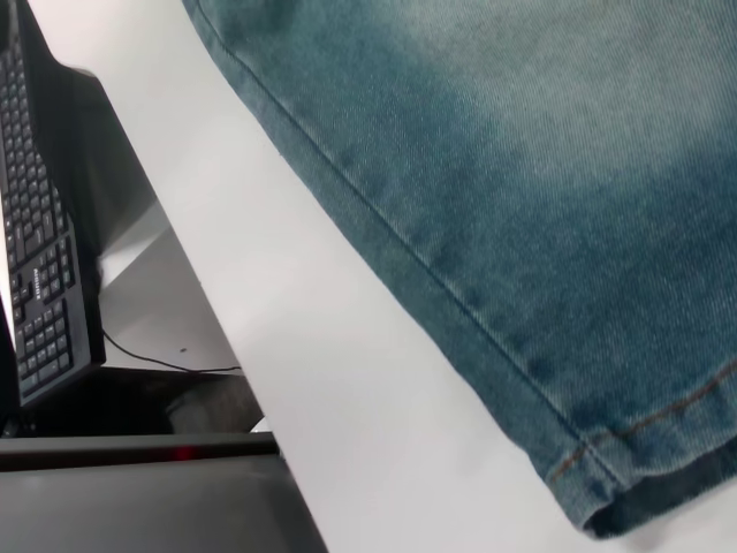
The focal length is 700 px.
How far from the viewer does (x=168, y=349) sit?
890mm

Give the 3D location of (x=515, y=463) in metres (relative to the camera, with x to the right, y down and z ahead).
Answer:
(0.048, 0.063, 0.240)

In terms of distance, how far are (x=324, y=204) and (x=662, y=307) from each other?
14.4 cm

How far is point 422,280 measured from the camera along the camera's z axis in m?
0.265

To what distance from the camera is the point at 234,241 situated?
0.338 meters

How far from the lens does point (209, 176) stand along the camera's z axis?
0.355 metres

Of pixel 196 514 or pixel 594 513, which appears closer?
pixel 594 513

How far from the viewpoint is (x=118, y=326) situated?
0.796m

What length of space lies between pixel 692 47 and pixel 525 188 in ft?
0.222

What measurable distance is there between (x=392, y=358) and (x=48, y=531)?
342 mm

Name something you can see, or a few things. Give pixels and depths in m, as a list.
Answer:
- black keyboard (42, 230): 0.759 m

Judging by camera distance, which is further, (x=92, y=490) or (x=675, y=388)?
(x=92, y=490)

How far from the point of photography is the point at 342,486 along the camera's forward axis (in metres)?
0.280

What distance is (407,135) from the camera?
0.925 ft

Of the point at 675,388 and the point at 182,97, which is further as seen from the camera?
the point at 182,97

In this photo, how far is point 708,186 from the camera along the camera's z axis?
0.704 feet

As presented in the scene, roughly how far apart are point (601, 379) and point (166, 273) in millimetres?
621

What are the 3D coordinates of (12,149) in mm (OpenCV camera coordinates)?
(-414, -147, 802)
